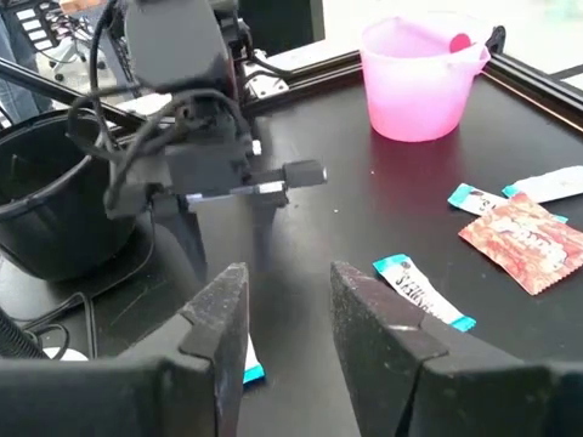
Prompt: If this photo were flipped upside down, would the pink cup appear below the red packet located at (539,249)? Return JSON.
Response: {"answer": "yes"}

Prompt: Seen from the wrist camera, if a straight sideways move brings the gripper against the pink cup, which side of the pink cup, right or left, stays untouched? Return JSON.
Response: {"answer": "right"}

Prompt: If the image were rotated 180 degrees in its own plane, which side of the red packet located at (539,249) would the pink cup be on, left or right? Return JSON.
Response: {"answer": "right"}

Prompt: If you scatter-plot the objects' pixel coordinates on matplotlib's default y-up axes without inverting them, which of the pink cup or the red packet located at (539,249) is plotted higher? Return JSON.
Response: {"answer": "the red packet"}

